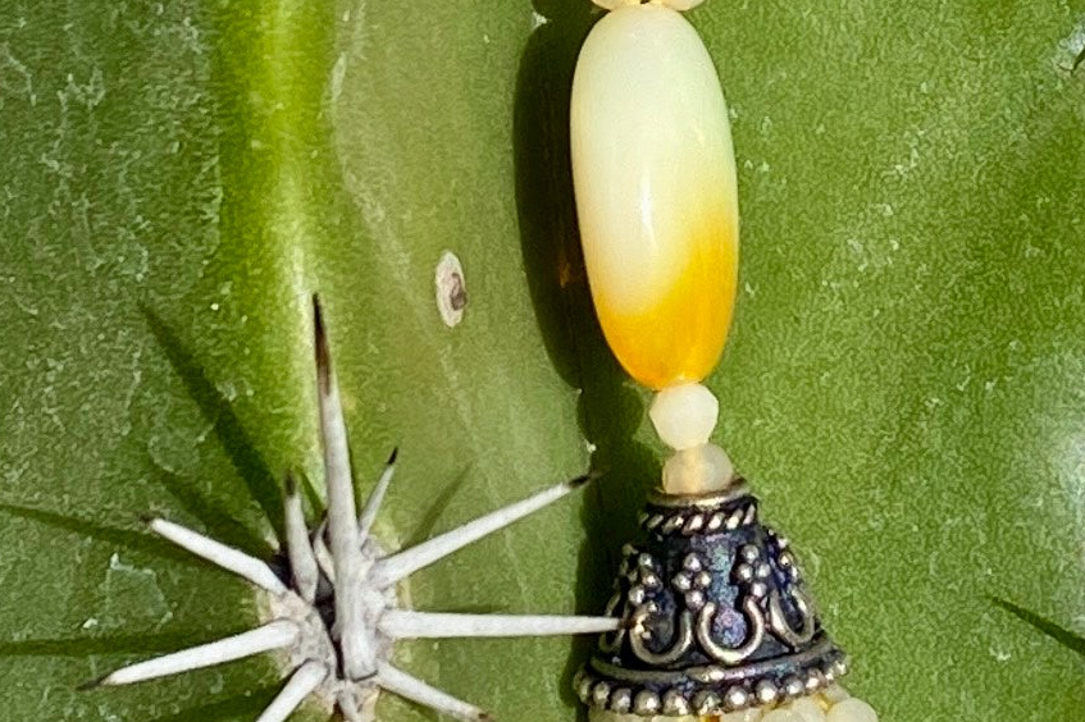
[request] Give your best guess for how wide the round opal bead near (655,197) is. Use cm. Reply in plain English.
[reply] That'd be about 0.6 cm.
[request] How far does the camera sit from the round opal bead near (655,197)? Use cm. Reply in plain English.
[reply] 20.5 cm.
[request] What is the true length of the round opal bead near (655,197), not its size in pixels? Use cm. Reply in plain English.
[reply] Best guess, 1.4 cm.
